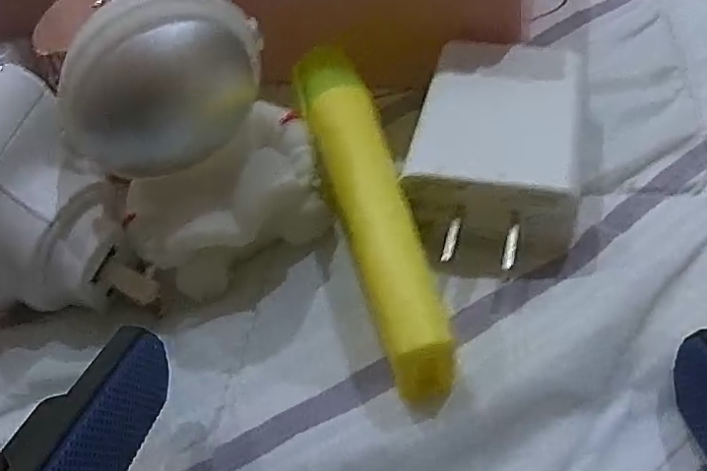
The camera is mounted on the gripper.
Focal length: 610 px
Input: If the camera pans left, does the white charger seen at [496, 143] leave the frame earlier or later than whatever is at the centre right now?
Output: earlier
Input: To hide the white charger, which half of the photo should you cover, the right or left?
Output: right
